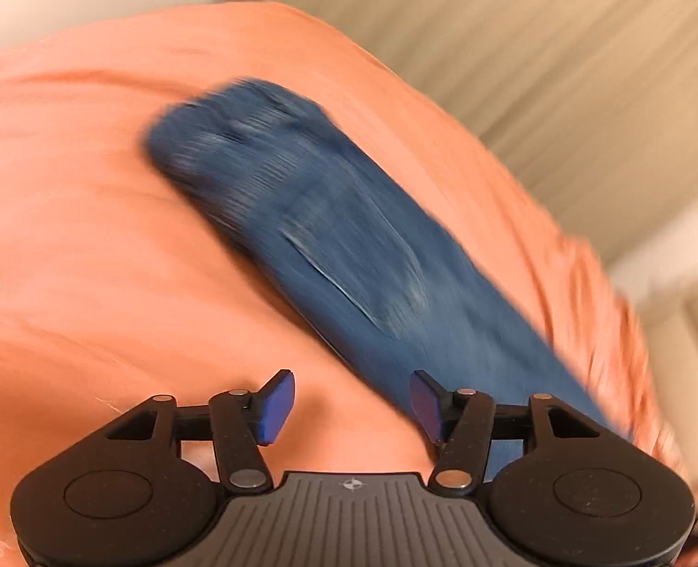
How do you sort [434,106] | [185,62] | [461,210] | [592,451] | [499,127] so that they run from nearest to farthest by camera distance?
[592,451] < [185,62] < [461,210] < [434,106] < [499,127]

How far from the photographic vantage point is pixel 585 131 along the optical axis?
1297 mm

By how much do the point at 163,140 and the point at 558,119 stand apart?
5.523 feet

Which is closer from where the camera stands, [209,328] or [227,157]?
[209,328]

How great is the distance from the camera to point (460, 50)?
44.68 inches

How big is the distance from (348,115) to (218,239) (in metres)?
0.302

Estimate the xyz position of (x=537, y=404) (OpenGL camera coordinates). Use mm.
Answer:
(55, -35, -87)

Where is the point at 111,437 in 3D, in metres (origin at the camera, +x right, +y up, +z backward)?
(-0.061, -0.038, -0.068)

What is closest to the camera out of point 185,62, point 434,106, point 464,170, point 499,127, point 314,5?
point 185,62

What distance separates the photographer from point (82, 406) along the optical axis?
0.351 feet

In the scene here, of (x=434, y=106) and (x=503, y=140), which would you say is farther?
(x=503, y=140)

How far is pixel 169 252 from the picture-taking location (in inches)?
6.93

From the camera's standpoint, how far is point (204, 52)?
297 mm

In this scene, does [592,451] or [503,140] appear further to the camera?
[503,140]

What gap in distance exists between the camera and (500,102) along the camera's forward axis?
4.206 ft

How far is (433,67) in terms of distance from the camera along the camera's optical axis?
1.205 m

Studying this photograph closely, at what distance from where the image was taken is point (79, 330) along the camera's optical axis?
123mm

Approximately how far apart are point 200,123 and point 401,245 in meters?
0.178

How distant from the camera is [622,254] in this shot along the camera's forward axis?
1793 millimetres

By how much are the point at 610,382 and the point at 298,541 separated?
3.009 ft

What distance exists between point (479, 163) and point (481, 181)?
0.112 metres

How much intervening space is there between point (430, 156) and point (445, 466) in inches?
21.79

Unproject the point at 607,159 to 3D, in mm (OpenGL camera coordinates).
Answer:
(1345, 665, -1373)
